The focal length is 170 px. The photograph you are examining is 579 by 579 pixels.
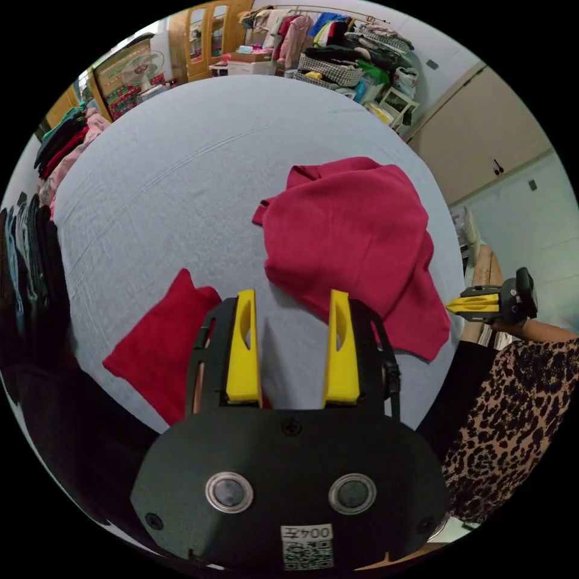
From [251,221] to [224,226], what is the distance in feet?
0.107

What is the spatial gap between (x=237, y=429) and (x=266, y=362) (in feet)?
0.437

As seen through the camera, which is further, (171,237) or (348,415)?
(171,237)

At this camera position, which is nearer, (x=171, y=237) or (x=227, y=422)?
(x=227, y=422)

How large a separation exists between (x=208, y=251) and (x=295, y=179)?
14.8 centimetres

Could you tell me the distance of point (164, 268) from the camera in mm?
169

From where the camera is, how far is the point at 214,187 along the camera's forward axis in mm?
188

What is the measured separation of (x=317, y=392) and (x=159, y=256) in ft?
0.837

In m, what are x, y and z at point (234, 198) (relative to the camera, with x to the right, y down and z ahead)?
(-0.074, -0.125, 0.191)

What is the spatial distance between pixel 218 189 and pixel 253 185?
0.048m

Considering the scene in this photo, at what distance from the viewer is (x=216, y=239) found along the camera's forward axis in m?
0.182

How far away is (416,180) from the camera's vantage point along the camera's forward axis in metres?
0.266

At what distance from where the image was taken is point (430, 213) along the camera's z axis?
0.842 feet

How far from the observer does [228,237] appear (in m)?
0.184

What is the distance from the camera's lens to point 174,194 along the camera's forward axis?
0.180m

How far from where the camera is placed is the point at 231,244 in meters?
0.184

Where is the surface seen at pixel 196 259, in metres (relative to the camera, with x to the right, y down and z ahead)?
(-0.111, -0.042, 0.177)

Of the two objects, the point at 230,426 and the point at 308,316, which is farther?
the point at 308,316

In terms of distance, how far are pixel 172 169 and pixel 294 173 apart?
0.640 feet

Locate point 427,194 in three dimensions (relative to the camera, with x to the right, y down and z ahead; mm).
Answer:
(300, -225, 266)

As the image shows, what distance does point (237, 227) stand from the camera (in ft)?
0.613
